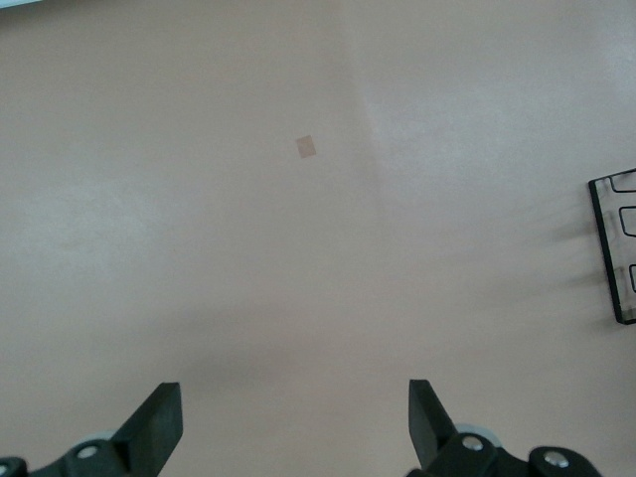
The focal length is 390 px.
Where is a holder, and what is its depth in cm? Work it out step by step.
Pixel: (616, 247)
Edges: (612, 174), (612, 305)
Size in the image = 305 - 174 = 131 px
True size ~ 19.9 cm
Distance from the camera = focal length * true size / size in the image = 390 * 19.9 / 131 = 59.2 cm
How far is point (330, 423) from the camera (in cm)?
59.9
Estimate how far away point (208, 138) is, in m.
0.57
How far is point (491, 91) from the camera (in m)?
0.57
